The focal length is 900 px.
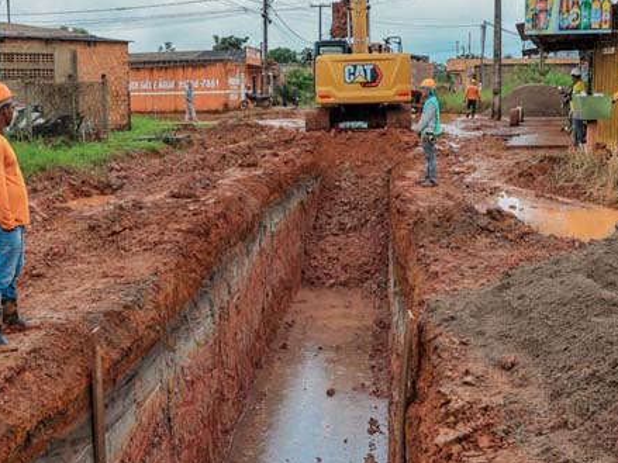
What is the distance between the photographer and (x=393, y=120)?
2278 centimetres

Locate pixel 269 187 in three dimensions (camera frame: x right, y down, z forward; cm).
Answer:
(-62, -68, 1407)

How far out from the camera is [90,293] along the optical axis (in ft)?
24.3

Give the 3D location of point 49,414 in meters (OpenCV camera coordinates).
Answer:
(-1.57, 1.11, 5.45)

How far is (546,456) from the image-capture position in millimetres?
4465

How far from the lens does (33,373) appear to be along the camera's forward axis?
18.1 feet

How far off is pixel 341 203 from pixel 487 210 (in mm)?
8158

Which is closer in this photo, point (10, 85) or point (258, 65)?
point (10, 85)

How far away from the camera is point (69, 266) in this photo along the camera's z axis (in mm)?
8797

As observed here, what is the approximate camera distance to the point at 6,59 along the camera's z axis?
80.4 ft

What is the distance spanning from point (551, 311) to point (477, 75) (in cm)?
4724

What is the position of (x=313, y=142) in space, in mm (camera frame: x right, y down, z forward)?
(97, -2075, 21172)

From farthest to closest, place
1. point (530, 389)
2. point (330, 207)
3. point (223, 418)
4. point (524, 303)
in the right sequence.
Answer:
point (330, 207), point (223, 418), point (524, 303), point (530, 389)

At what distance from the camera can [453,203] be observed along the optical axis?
471 inches

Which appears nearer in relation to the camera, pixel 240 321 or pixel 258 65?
pixel 240 321

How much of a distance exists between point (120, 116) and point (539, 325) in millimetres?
24640

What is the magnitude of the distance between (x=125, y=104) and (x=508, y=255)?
72.4 ft

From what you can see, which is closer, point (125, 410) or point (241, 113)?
point (125, 410)

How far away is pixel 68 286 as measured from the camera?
7863 mm

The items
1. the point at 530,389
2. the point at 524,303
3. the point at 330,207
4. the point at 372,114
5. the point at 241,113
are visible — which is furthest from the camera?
the point at 241,113

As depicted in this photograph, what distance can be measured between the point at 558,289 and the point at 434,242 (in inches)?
151

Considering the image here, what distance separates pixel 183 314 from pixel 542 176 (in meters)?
10.6

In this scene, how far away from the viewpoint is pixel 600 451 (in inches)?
173
